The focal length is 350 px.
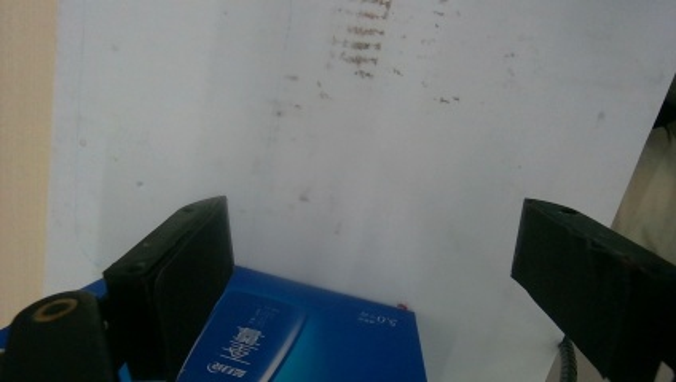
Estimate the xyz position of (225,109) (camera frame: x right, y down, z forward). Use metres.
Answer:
(-0.095, -0.069, 0.291)

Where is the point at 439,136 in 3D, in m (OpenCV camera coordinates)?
(0.081, -0.044, 0.279)

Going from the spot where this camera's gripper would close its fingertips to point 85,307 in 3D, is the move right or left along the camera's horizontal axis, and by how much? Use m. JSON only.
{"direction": "left", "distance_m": 0.053}

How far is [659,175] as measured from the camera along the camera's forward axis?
0.391 m

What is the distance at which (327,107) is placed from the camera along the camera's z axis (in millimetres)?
282

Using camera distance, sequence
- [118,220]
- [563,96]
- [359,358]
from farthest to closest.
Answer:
[118,220] → [563,96] → [359,358]

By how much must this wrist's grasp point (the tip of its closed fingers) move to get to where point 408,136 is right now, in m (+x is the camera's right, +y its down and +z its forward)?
(0.048, -0.052, 0.167)

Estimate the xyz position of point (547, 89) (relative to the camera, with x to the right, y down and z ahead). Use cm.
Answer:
(16.3, -7.9, 26.8)

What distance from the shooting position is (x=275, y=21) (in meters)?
0.275

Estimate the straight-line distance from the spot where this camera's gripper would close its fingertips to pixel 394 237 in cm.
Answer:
19.1

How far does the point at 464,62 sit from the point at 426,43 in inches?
1.31

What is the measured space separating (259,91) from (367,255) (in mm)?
166

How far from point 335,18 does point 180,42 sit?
0.424 ft

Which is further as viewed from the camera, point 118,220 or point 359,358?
point 118,220

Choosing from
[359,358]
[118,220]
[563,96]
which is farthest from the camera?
[118,220]

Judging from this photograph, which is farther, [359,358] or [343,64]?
[343,64]

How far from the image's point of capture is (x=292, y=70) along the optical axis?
0.918ft

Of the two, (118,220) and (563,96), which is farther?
(118,220)

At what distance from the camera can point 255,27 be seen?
0.908ft

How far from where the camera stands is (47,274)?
1.125 feet

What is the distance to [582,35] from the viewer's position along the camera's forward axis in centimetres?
25.9

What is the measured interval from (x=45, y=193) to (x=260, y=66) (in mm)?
240

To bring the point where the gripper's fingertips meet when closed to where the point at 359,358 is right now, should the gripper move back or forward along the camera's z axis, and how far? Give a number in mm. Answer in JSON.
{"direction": "forward", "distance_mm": 121}

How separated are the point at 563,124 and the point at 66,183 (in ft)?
1.430

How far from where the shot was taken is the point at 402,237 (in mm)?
297

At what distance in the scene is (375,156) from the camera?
11.26 inches

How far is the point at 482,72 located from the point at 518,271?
217 millimetres
